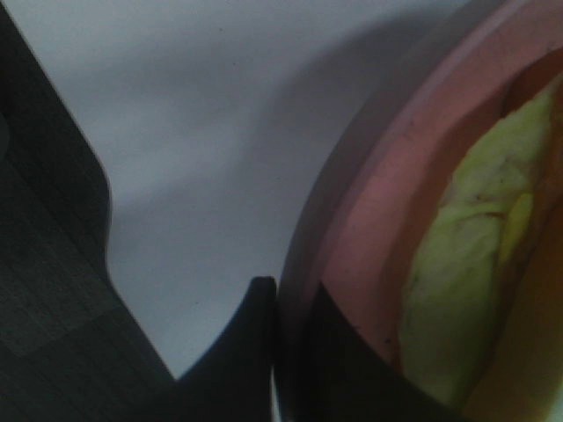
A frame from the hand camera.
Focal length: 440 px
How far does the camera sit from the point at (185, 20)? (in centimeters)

18.4 centimeters

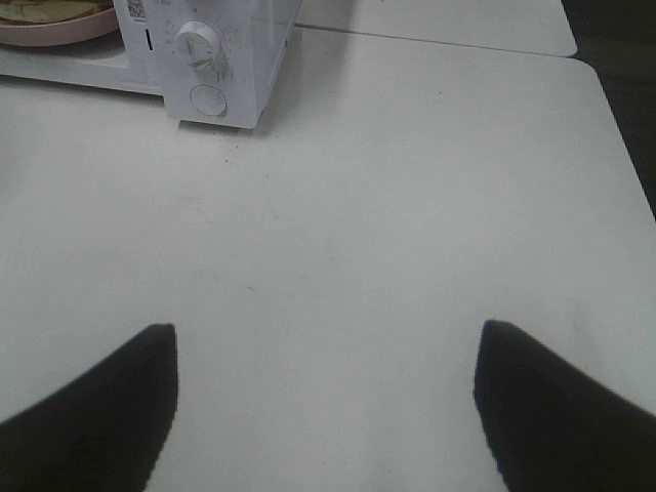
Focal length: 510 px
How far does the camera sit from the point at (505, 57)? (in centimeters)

68.4 centimeters

